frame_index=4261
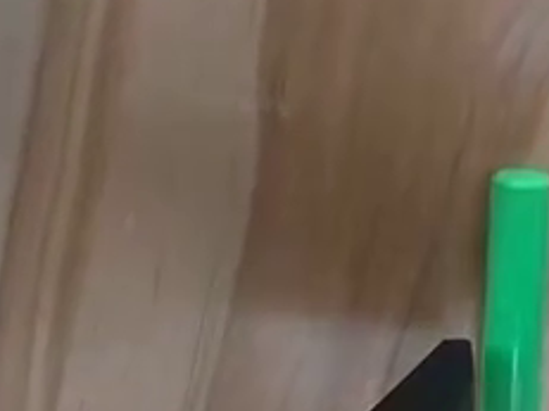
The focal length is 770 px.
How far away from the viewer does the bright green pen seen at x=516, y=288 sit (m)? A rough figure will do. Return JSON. {"estimate_m": 0.11}
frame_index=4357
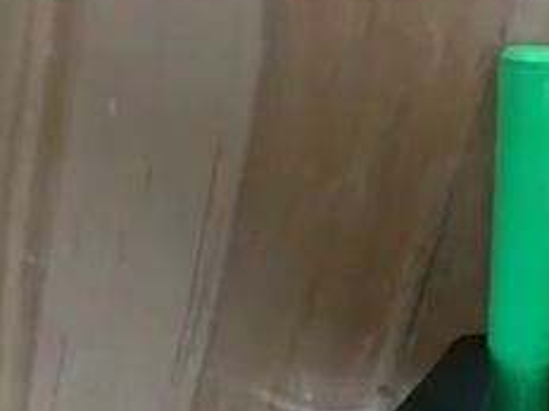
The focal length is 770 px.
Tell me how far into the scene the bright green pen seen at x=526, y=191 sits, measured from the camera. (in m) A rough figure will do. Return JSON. {"estimate_m": 0.09}
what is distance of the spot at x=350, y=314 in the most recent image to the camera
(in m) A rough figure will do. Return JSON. {"estimate_m": 0.11}
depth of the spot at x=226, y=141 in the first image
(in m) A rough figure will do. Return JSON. {"estimate_m": 0.11}
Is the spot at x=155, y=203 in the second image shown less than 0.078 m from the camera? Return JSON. {"estimate": false}
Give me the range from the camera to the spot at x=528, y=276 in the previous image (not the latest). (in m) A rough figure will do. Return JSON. {"estimate_m": 0.11}
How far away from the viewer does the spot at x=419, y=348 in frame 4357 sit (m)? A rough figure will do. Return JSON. {"estimate_m": 0.11}
